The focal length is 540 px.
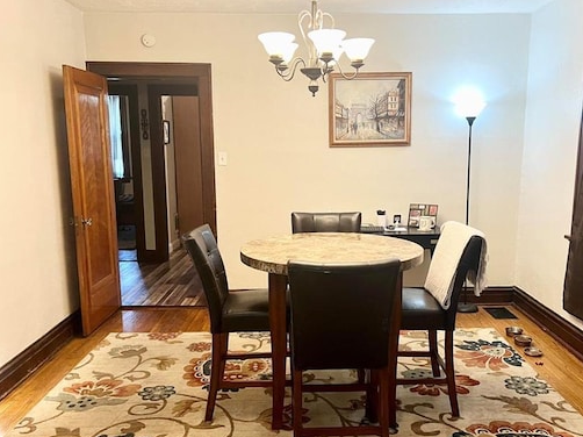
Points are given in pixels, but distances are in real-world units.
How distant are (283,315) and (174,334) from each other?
5.98 ft

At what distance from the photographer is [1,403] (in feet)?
9.87

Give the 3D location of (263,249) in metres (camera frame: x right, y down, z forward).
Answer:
(-0.14, 0.16, 2.71)

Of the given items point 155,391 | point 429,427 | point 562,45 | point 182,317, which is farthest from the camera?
point 182,317

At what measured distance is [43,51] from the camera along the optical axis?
3.80m

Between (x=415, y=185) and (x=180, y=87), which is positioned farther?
(x=180, y=87)

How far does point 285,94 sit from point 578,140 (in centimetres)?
227

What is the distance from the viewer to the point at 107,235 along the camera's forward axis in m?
4.41

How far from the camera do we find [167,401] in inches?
117

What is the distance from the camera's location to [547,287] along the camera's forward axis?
3.99 metres

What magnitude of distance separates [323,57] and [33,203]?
2212 mm

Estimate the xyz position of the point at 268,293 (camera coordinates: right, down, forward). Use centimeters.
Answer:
(-11, 36, 260)

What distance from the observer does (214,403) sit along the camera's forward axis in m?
2.76

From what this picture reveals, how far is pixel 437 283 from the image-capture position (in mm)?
2800

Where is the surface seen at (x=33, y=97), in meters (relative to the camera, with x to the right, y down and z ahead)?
(-1.67, -0.78, 3.63)

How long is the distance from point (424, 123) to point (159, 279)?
3.18m

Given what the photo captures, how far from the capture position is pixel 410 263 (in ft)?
8.08

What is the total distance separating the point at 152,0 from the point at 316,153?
1.69 meters

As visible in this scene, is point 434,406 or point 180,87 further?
point 180,87

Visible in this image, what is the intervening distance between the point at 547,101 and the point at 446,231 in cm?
181

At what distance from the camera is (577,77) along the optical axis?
11.7 ft

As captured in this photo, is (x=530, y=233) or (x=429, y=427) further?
(x=530, y=233)

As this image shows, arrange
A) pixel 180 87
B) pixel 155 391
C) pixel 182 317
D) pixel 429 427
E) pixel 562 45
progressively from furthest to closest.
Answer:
pixel 180 87, pixel 182 317, pixel 562 45, pixel 155 391, pixel 429 427
